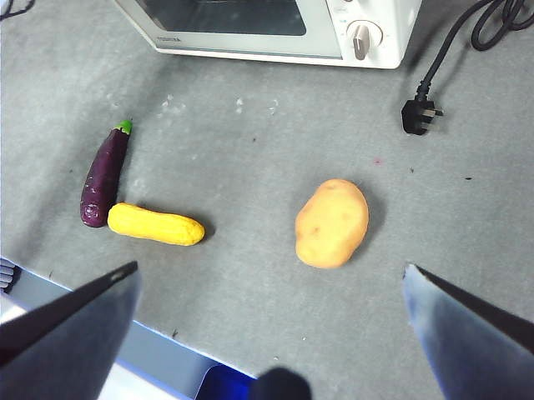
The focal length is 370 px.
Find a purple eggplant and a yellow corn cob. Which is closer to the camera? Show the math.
Purple eggplant: at (103, 175), depth: about 50.8 cm
Yellow corn cob: at (156, 224), depth: about 44.0 cm
Compare the depths: 44.0 < 50.8
Answer: yellow corn cob
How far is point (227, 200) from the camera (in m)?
0.464
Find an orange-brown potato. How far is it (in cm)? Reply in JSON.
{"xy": [333, 222], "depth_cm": 34.7}
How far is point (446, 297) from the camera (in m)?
0.105
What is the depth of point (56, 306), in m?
0.094
